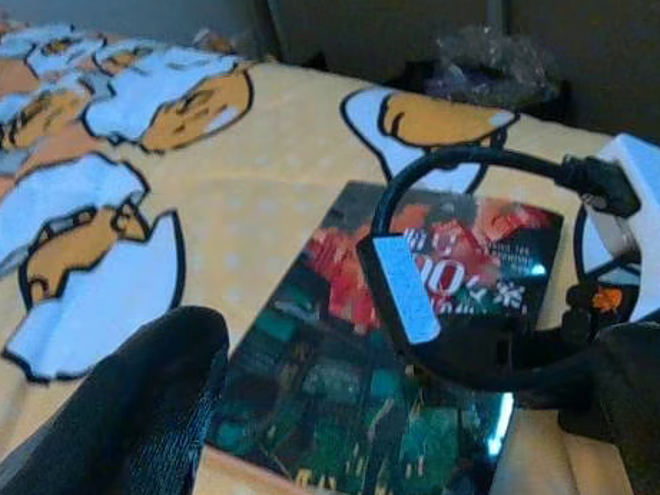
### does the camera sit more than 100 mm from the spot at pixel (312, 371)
yes

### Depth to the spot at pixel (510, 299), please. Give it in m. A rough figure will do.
approx. 0.29 m

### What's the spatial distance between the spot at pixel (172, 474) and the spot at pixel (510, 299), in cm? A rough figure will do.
approx. 24 cm

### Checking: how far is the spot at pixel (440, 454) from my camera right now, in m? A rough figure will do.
approx. 0.24 m

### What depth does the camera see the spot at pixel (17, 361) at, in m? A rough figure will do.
approx. 0.34 m

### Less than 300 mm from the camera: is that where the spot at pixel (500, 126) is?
no

